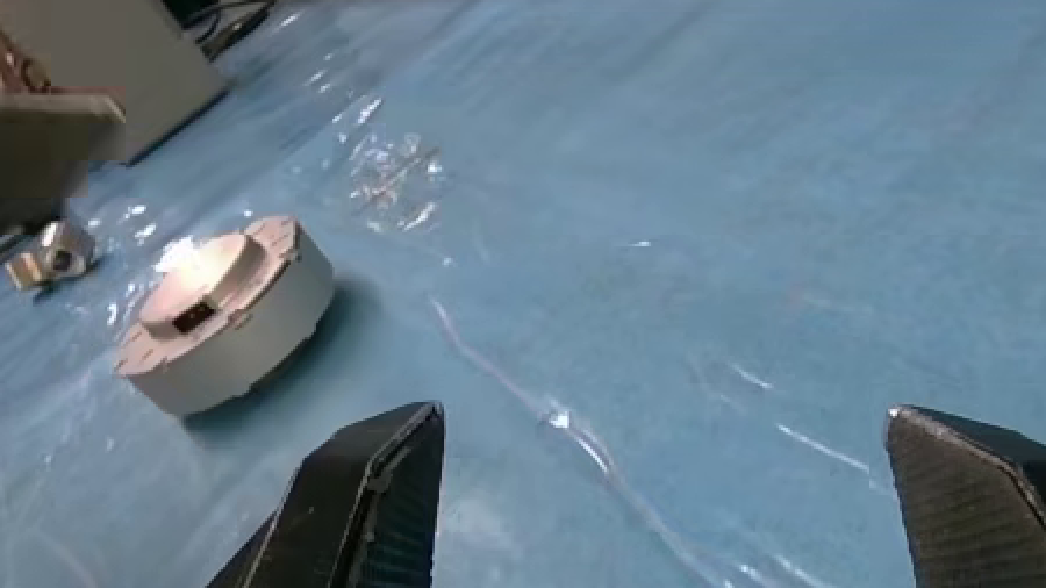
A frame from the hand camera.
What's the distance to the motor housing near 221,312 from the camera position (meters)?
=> About 0.326 m from the camera.
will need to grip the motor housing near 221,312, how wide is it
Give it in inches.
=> Something like 3.2 in.
